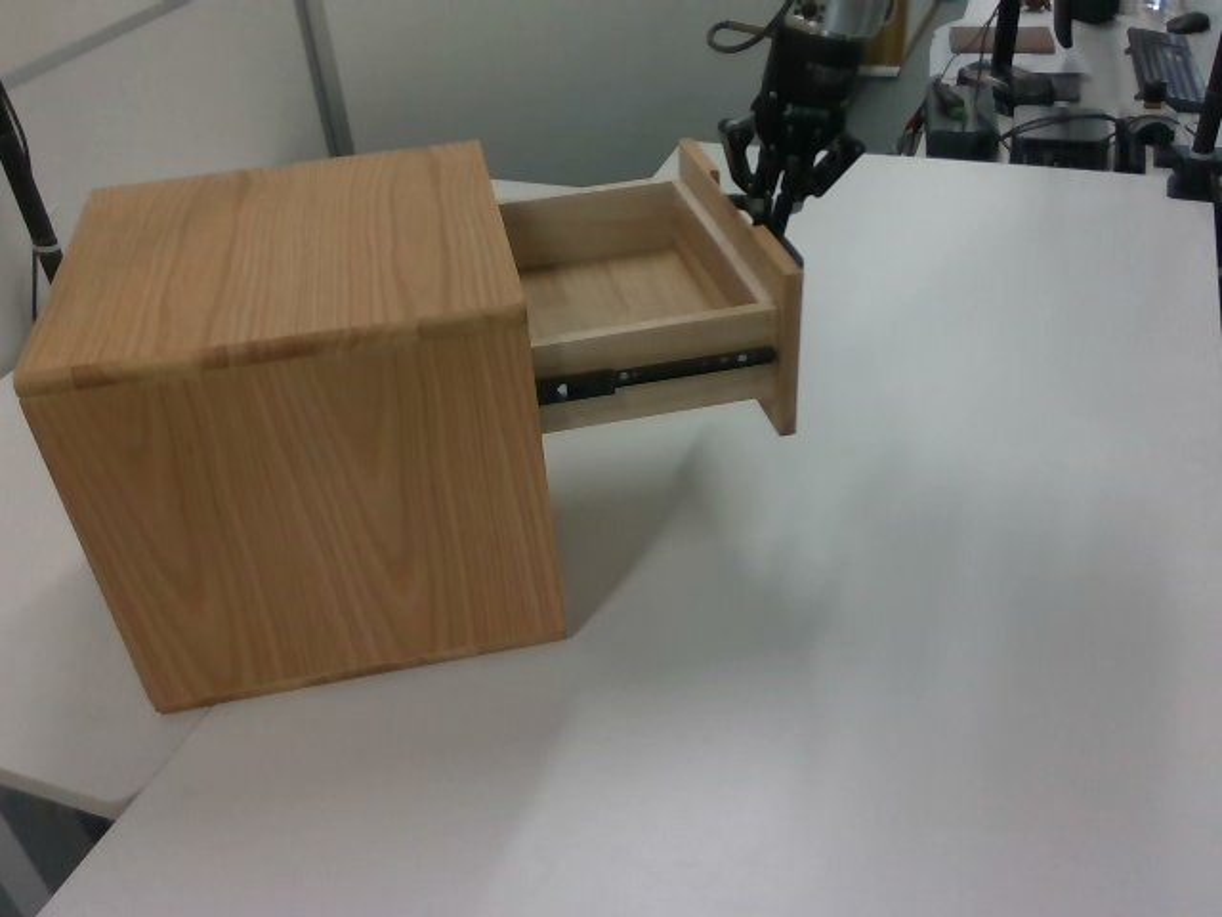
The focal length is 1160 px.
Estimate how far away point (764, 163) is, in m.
0.999
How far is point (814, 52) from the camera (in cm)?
92.2
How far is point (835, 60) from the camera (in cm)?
92.5
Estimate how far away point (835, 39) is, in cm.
92.3
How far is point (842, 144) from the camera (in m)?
1.005
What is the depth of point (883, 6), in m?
0.917
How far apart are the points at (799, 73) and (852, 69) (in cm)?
4.5
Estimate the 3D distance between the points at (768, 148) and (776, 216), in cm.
7.1
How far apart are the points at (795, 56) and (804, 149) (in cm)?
8.5
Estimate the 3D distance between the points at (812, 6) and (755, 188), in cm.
15.6
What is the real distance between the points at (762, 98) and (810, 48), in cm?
5.9
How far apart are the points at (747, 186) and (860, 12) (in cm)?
16.5
